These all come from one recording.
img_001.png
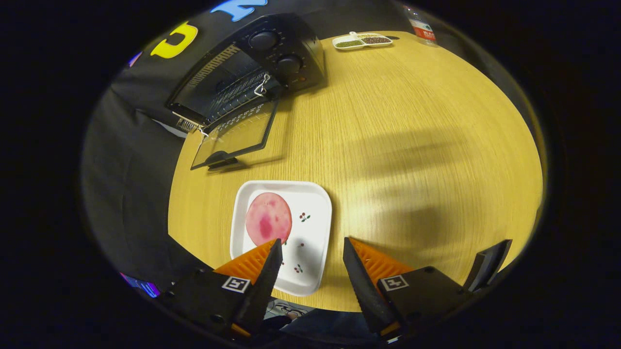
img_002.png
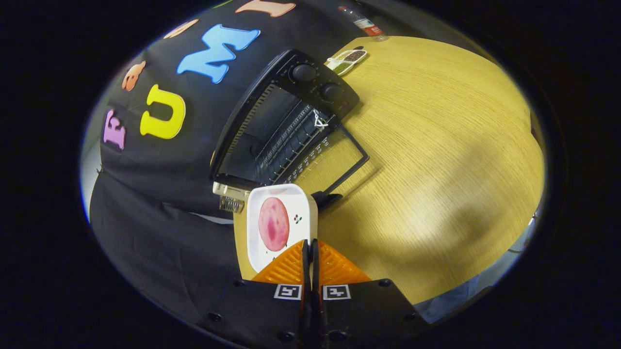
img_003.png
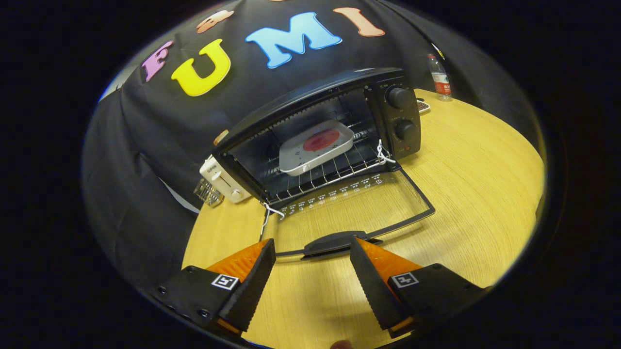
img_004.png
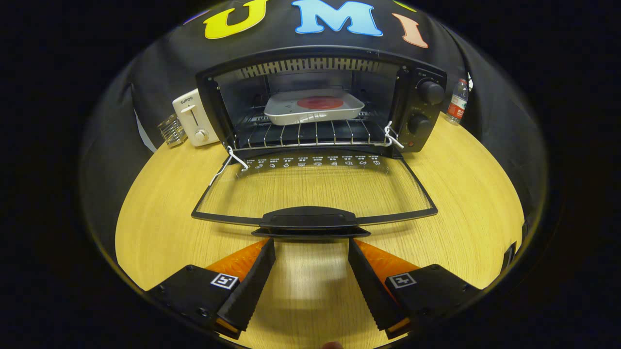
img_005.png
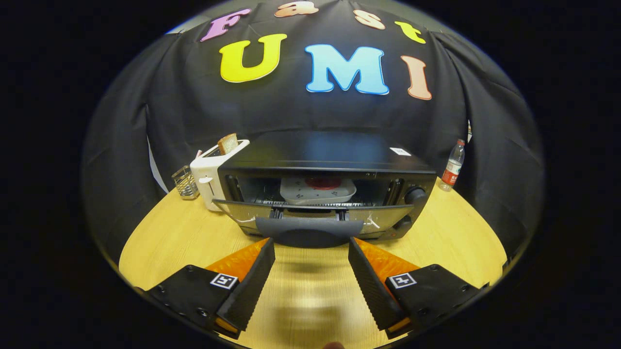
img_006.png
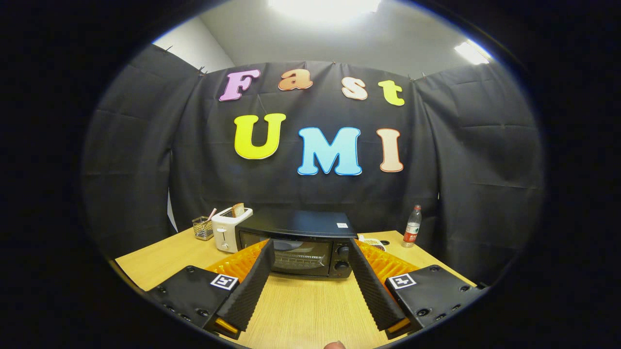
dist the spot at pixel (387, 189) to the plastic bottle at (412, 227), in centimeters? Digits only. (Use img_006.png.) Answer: 38.8
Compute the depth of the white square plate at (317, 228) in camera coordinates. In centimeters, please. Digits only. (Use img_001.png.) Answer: 17.6
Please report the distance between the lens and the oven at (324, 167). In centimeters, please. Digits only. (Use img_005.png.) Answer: 18.8
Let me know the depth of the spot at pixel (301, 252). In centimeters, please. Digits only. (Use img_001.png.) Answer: 17.7
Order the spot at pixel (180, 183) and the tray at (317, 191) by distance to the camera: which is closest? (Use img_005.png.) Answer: tray at (317, 191)
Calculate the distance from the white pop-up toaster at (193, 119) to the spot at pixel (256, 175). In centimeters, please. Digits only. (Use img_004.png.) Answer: 21.7
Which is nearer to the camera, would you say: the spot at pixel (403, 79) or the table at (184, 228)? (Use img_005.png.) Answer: table at (184, 228)
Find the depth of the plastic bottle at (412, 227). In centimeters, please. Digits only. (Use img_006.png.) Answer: 53.4
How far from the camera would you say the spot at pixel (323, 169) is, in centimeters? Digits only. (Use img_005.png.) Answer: 18.6
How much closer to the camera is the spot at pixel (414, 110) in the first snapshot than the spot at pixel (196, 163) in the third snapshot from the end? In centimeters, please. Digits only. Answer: 11.5
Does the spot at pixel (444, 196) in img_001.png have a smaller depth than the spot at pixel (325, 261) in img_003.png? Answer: Yes.
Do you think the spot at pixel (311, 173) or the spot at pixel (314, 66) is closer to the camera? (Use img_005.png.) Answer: spot at pixel (311, 173)
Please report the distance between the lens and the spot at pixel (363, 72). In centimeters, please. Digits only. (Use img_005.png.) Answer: 51.4
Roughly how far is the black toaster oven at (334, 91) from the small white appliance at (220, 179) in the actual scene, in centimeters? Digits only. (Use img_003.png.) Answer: 34.5
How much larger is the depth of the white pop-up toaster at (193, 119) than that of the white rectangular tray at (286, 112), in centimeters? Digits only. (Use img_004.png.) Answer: 4.3
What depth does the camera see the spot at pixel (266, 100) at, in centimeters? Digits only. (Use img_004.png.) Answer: 32.5
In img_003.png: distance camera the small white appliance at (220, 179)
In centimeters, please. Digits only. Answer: 35.6
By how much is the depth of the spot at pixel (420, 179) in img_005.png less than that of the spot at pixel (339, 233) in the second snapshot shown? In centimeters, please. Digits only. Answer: 6.2
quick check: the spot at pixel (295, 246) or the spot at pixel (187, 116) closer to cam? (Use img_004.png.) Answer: spot at pixel (295, 246)
